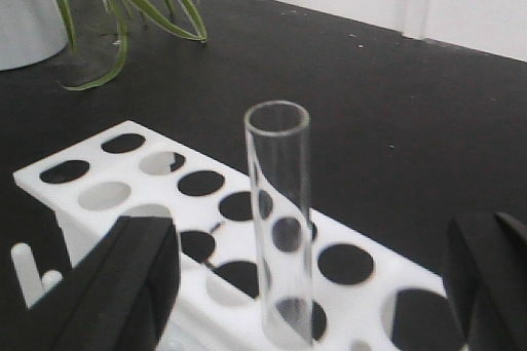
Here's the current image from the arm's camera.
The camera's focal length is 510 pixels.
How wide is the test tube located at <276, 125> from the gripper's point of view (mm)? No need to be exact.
17 millimeters.
